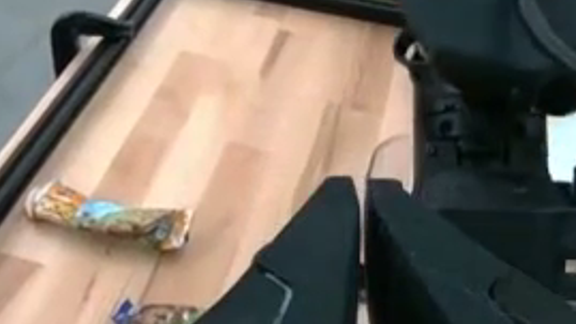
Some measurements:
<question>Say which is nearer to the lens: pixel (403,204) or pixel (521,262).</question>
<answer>pixel (403,204)</answer>
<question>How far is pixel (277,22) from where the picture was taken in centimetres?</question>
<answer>75.9</answer>
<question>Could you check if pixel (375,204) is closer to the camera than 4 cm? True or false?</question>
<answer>false</answer>
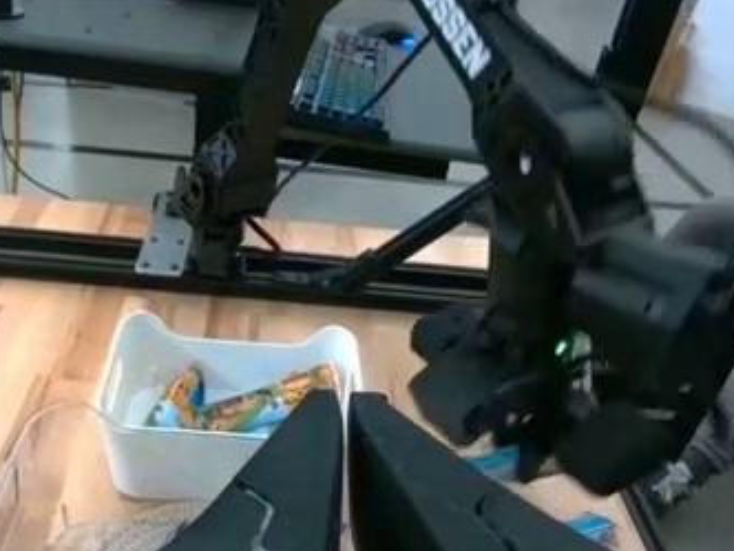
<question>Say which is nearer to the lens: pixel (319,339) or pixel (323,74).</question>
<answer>pixel (319,339)</answer>
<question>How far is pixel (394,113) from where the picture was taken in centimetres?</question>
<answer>107.3</answer>
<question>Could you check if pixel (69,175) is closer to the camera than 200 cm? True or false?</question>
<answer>false</answer>
